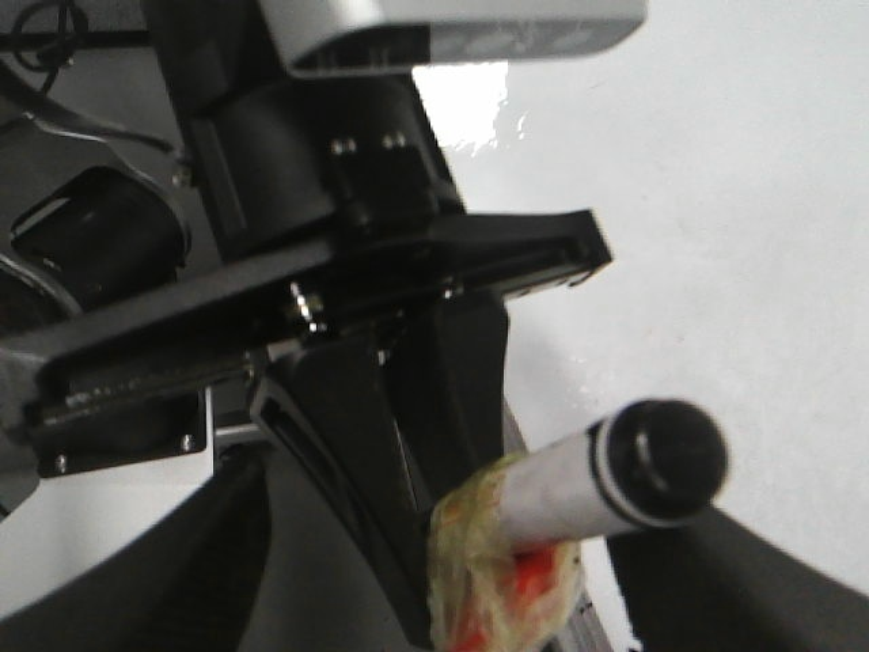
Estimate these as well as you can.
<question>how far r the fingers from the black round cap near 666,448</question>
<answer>approx 1.9 inches</answer>
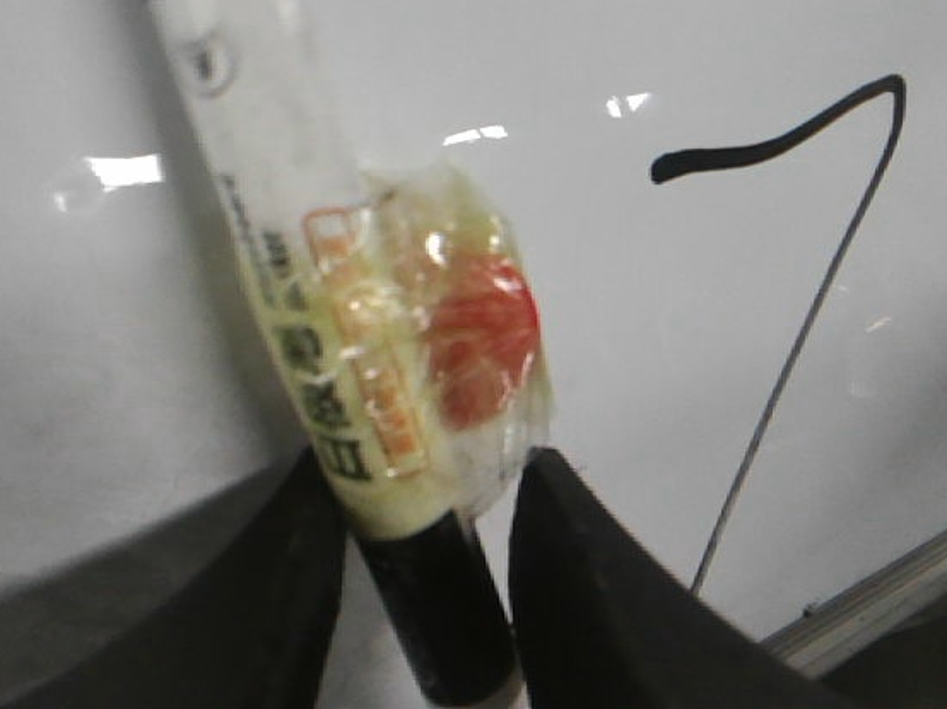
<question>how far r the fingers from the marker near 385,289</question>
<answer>approx 1.4 inches</answer>
